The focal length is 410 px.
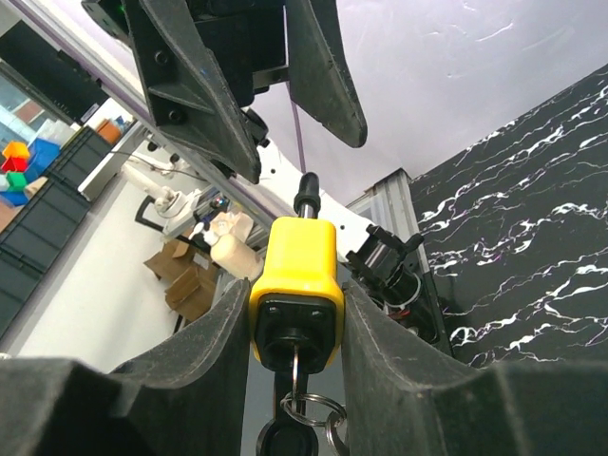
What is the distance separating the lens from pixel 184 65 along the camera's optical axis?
0.182 meters

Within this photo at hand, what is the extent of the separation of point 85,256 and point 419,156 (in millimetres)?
2245

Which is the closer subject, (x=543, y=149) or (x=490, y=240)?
(x=490, y=240)

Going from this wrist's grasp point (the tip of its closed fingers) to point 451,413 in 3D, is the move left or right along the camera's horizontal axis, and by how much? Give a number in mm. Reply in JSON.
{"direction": "right", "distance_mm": 25}

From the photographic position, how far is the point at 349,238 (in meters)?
0.561

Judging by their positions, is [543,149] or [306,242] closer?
[306,242]

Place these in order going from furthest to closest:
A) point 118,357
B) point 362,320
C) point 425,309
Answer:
point 118,357, point 425,309, point 362,320

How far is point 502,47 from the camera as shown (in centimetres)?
70.6

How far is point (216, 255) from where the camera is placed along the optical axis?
3.168ft

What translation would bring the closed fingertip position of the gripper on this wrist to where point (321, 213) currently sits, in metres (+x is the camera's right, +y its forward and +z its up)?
(0.032, 0.405, 0.039)

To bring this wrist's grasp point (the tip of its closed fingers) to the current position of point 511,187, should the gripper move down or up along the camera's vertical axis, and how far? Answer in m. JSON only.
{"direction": "up", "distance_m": 0.083}

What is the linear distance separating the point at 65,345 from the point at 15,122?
5.553ft

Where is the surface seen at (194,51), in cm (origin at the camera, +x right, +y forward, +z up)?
(-4.8, 17.8, 7.6)

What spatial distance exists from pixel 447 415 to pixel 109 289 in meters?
2.718

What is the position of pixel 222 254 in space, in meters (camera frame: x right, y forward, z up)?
(-0.190, 0.961, -0.061)

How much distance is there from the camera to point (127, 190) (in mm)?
2951

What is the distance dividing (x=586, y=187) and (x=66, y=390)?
670 mm

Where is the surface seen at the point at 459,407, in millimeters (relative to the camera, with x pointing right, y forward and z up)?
(17, 45, -20)

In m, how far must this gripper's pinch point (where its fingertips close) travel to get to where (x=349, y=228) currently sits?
0.418

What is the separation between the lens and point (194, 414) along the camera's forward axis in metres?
0.065

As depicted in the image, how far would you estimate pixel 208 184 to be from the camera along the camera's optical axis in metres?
1.600

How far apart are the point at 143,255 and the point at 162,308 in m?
0.389

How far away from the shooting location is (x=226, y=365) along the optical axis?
0.090 meters

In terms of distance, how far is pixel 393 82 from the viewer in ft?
2.482

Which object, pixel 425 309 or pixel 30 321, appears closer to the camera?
pixel 425 309

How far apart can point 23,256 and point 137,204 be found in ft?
3.039

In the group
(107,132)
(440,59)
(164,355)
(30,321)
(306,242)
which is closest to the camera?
(164,355)
